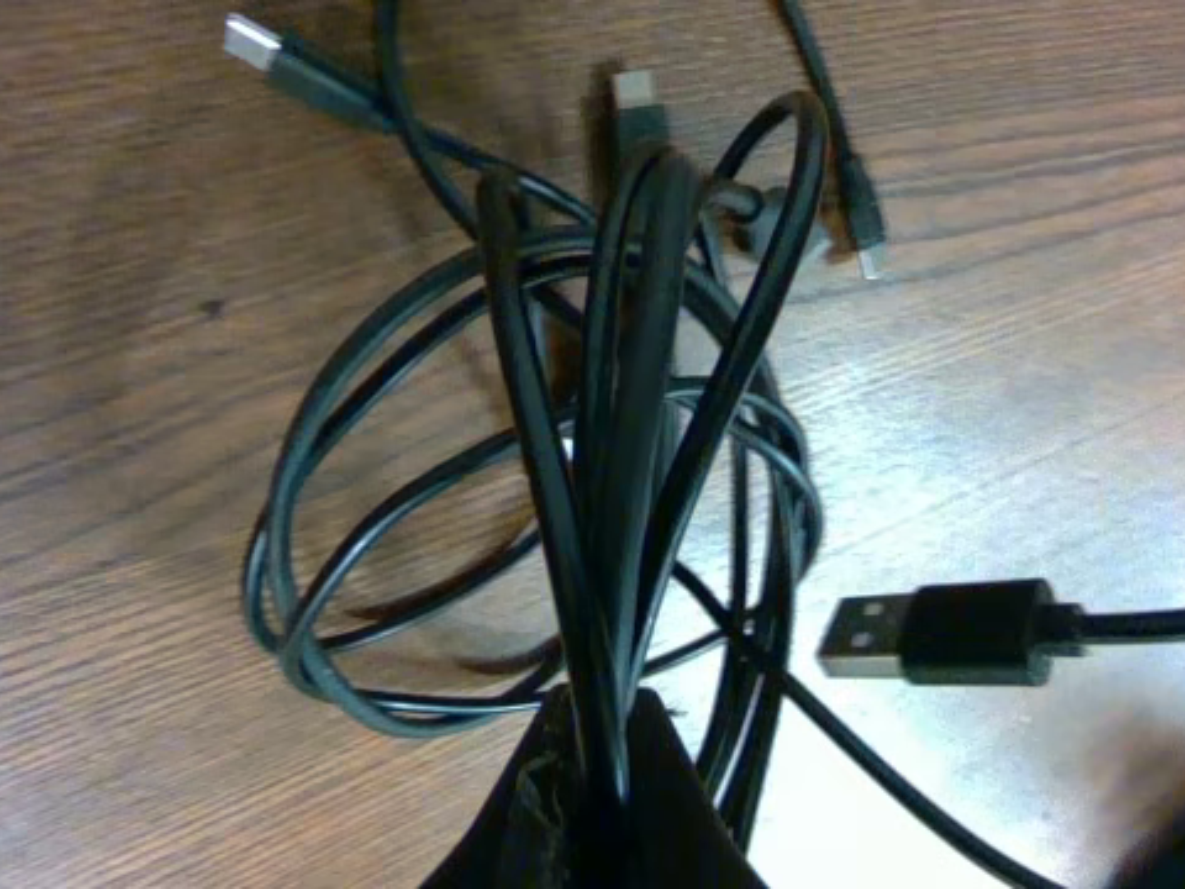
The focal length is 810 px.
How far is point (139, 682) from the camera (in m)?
0.143
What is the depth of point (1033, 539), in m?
0.266
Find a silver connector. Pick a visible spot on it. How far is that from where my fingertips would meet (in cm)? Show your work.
Where the fingertips would meet: at (613, 729), depth ≈ 9.5 cm
Silver connector: at (857, 655), depth ≈ 10.8 cm
Ahead = object depth - fingertip depth = 10.8 - 9.5 = 1.3 cm
Right of the fingertips ≈ 3.3 cm
Down from the fingertips ≈ -0.6 cm
Total distance = √(ahead² + right² + down²) = √(1.3² + 3.3² + (-0.6)²) = 3.6 cm
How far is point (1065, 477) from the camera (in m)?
0.265
